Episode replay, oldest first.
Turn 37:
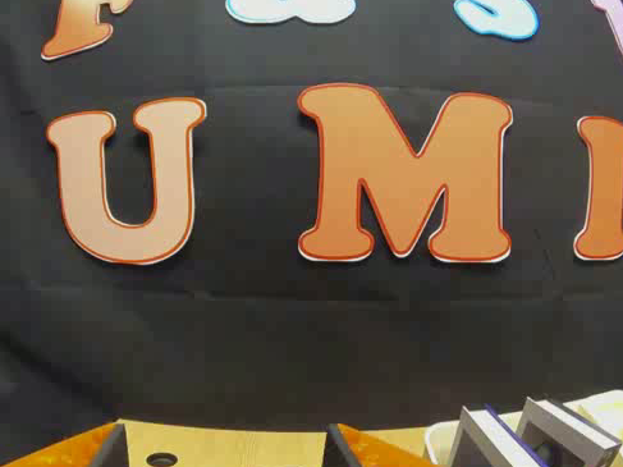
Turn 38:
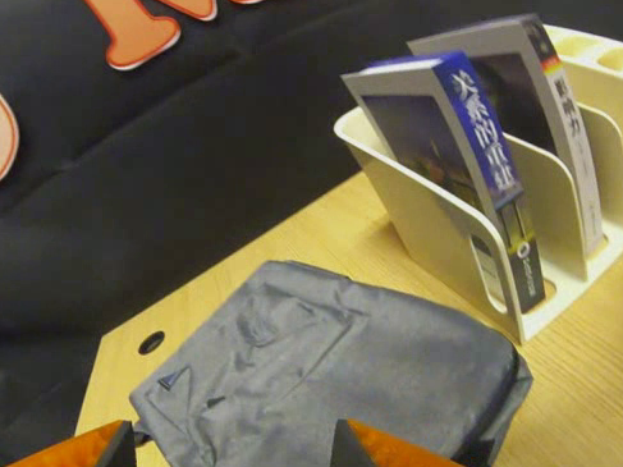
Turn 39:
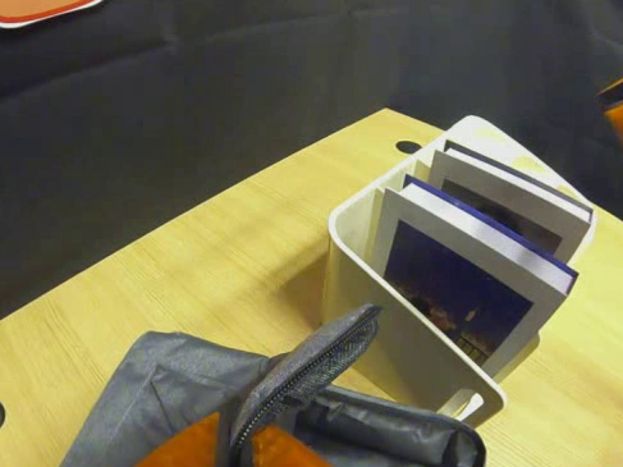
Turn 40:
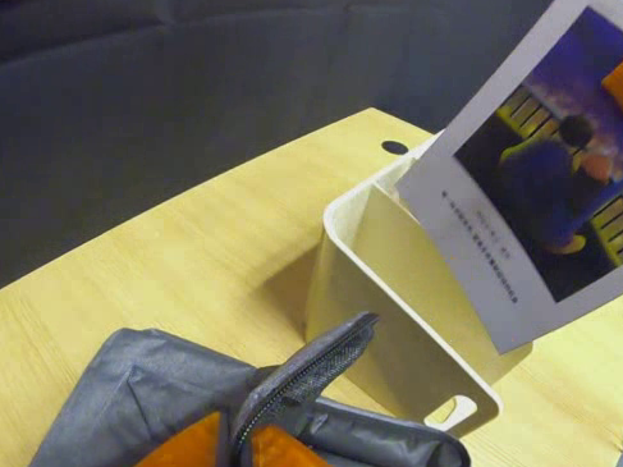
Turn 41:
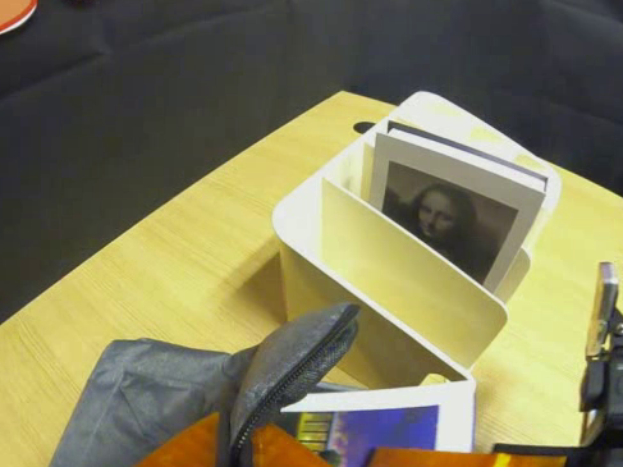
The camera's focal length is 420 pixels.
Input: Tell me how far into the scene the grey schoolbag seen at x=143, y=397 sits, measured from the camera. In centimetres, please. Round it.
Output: 37 centimetres.
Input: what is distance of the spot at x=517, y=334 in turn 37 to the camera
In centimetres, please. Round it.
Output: 75 centimetres.
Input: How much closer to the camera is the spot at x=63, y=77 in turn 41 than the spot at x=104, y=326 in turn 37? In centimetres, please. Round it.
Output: 37 centimetres.
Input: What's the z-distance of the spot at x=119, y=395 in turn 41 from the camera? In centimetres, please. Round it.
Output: 37 centimetres.
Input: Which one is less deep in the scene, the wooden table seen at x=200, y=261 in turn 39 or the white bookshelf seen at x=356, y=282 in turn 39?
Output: The white bookshelf.
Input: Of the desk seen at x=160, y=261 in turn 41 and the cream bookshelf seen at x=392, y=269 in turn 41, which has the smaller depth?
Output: The cream bookshelf.
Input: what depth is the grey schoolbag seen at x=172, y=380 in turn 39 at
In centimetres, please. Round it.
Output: 39 centimetres.
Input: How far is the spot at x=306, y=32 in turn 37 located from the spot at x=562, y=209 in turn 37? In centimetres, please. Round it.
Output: 64 centimetres.
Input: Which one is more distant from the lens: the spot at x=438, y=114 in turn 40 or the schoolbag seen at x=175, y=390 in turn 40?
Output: The spot at x=438, y=114 in turn 40.
